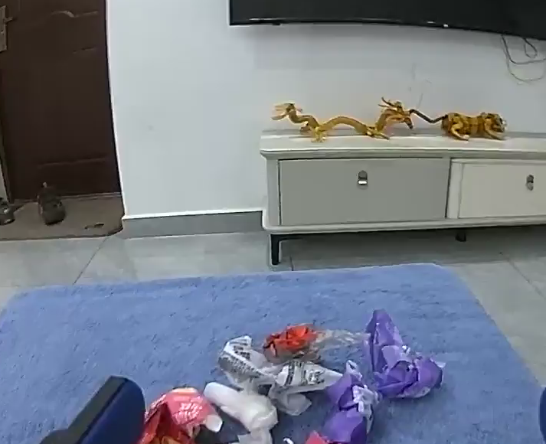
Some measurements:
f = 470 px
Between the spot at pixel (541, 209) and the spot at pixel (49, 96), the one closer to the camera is the spot at pixel (541, 209).
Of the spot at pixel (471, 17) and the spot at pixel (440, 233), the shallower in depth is the spot at pixel (471, 17).
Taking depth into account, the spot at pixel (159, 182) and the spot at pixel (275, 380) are 159 cm apart.
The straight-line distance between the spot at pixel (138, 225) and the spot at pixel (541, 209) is 160 cm.
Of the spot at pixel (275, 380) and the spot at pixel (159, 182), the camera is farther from the spot at pixel (159, 182).
